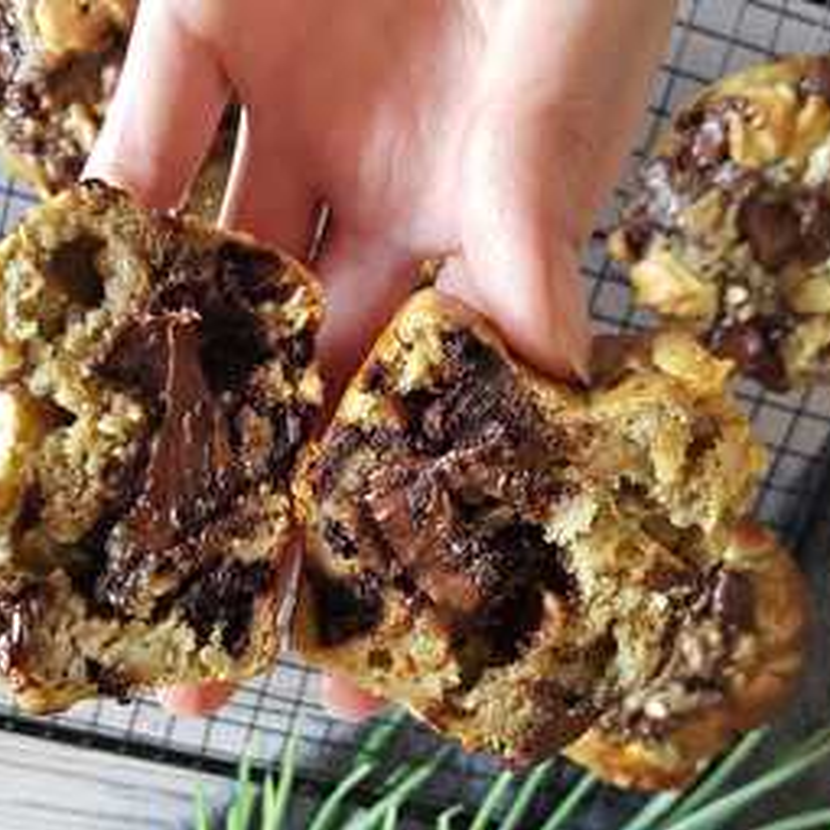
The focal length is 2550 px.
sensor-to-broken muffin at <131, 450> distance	44 centimetres
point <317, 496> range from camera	45 centimetres
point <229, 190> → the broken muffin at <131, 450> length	10 centimetres
